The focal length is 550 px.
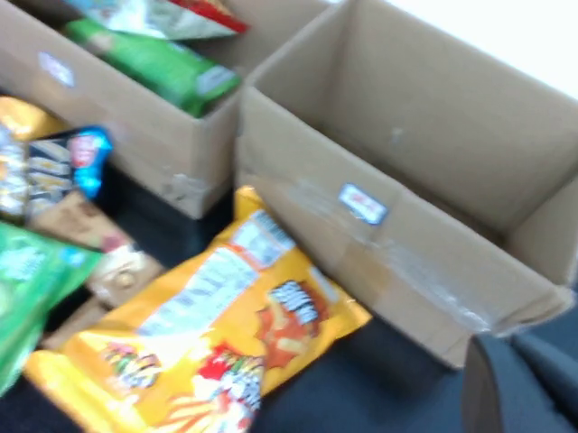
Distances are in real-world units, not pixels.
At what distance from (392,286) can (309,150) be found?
0.493 ft

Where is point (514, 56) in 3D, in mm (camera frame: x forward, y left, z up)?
(533, -219, 166)

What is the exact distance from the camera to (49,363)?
0.42 meters

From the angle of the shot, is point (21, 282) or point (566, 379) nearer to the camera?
point (566, 379)

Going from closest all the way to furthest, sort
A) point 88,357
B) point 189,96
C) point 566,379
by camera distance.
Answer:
1. point 566,379
2. point 88,357
3. point 189,96

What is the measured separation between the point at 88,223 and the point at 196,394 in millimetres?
215

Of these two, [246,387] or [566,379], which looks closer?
[566,379]

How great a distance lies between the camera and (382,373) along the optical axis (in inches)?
20.66

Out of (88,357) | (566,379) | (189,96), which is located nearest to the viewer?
(566,379)

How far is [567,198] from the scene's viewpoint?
1.627 ft

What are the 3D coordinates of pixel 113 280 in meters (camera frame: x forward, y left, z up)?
(0.502, 0.159, -0.048)

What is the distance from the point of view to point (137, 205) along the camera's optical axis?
0.58 metres

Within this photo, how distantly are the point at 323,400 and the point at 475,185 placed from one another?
284 millimetres

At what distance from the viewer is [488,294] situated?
42.2 cm

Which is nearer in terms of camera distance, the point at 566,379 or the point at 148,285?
the point at 566,379

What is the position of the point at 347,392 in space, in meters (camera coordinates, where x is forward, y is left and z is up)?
(0.509, -0.055, -0.152)

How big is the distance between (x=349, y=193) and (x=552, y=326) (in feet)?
1.00

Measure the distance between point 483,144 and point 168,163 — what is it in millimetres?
316

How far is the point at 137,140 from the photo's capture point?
1.726 feet

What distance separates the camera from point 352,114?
63.2cm

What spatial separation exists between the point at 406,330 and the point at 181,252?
0.24 meters

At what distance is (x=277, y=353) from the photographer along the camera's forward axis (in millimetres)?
458

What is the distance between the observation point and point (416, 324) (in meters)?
0.52
